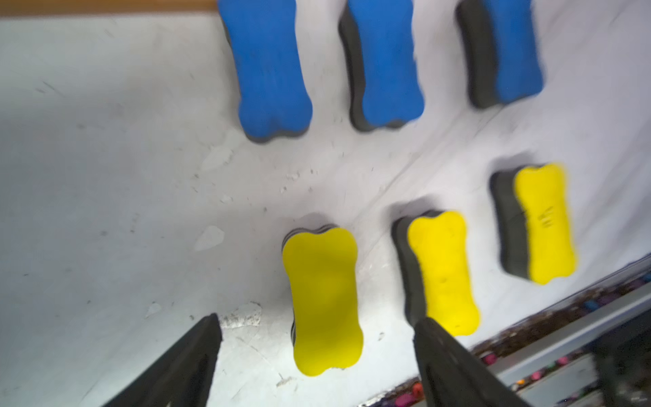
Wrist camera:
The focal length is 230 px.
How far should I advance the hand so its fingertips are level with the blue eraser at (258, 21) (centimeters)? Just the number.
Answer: 7.4
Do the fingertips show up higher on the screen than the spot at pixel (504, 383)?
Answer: yes
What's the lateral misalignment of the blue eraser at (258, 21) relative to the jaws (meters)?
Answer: left 0.030
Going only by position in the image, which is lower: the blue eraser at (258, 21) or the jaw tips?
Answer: the jaw tips
